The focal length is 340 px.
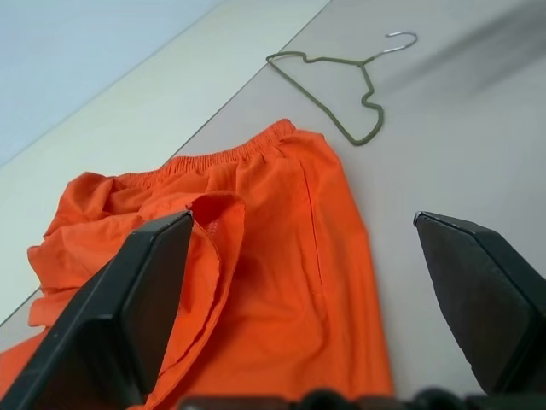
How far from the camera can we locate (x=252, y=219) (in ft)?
0.877

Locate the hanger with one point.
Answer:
(340, 84)

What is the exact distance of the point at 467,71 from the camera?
332mm

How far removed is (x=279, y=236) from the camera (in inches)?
10.16

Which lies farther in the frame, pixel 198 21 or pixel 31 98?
pixel 198 21

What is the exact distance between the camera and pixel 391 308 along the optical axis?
208 mm

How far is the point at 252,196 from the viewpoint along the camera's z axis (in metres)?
0.282

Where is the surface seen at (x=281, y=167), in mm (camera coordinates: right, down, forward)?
(7, -33, 294)

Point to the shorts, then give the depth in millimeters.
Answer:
[257, 256], 252 millimeters

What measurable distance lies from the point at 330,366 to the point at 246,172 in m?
0.171

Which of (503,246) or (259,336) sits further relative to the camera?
(259,336)

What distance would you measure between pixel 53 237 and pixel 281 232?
0.180 metres

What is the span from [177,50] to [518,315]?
727 mm

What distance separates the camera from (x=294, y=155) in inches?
12.23

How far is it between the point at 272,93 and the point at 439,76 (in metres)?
0.189

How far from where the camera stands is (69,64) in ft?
1.867

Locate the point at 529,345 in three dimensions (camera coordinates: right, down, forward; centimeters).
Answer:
(4.7, 2.6, 6.1)

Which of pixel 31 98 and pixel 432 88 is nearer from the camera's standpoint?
pixel 432 88

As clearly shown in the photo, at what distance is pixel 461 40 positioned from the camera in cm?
36.9
